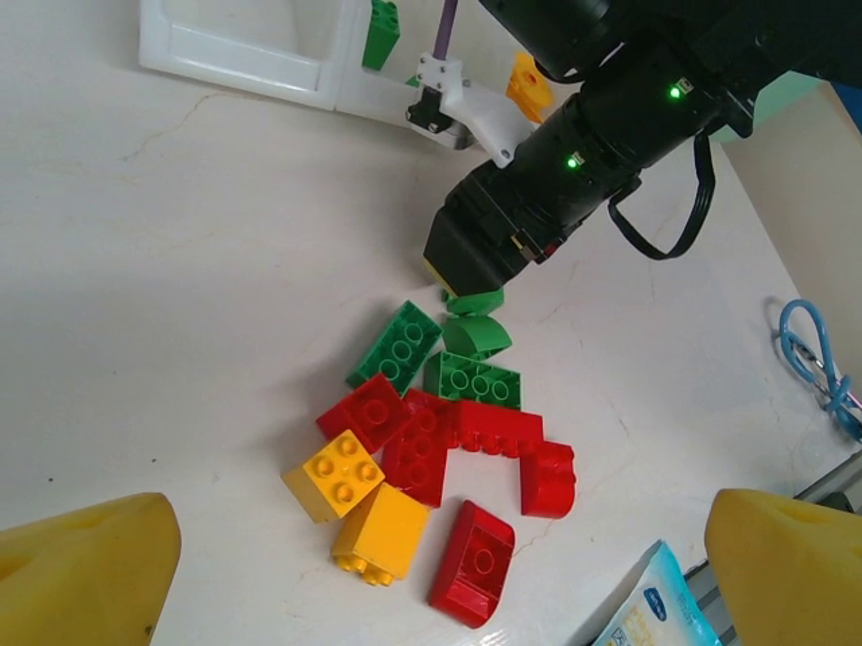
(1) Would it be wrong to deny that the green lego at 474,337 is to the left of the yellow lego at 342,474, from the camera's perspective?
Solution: No
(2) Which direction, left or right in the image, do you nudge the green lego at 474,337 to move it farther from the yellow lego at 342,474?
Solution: Right
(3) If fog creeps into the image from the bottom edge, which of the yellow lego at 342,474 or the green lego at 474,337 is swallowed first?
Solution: The yellow lego
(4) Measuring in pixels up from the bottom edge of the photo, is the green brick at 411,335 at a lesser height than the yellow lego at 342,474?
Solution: No
